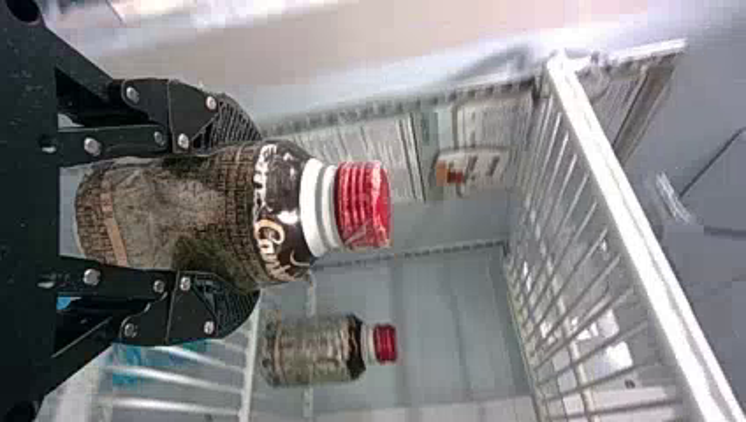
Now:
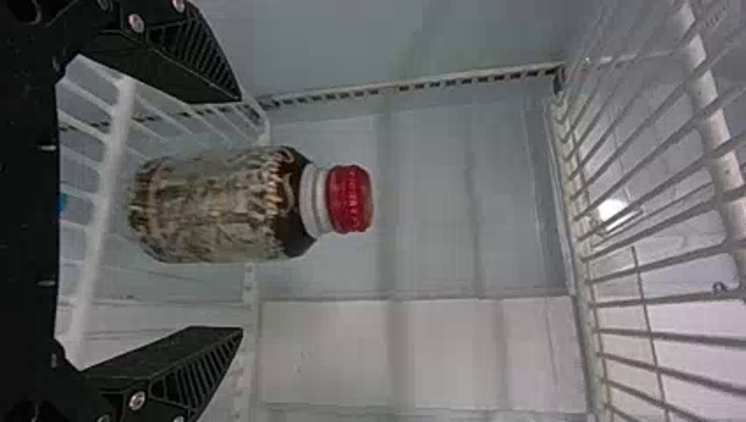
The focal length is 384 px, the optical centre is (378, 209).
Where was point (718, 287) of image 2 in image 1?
[627, 383]
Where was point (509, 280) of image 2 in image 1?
[489, 387]
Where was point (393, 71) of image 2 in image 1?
[399, 247]
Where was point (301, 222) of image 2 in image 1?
[362, 360]
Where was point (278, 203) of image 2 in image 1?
[349, 349]
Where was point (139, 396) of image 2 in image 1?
on the gripper
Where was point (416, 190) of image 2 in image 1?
[419, 324]
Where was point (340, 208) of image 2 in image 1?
[381, 350]
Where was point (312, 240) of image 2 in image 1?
[364, 369]
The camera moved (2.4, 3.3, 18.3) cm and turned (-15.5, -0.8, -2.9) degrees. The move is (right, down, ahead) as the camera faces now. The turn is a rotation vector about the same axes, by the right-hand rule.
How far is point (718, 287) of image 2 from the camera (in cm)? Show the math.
Match in image 1: (627, 383)
Lens distortion: small
With the camera's turn undone = (627, 383) rotated by (15.5, 0.8, 2.9) degrees = (608, 281)
Shift in x = 608 − 718 = -110 px
Pixels from centre = 608 − 378 = 230 px
Depth = (focal length × move right − pixels from centre × move ahead) / shift = (384 × 2.4 − 230 × 18.3) / (-110) = (921.6 − 4209) / (-110) = -3287.4 / (-110) = 29.9 cm
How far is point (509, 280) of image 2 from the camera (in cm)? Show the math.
Match in image 1: (489, 387)
Lens distortion: small
With the camera's turn undone = (489, 387) rotated by (15.5, 0.8, 2.9) degrees = (480, 278)
Shift in x = 480 − 509 = -29 px
Pixels from centre = 480 − 378 = 102 px
Depth = (focal length × move right − pixels from centre × move ahead) / shift = (384 × 2.4 − 102 × 18.3) / (-29) = (921.6 − 1866.6) / (-29) = -945 / (-29) = 32.6 cm
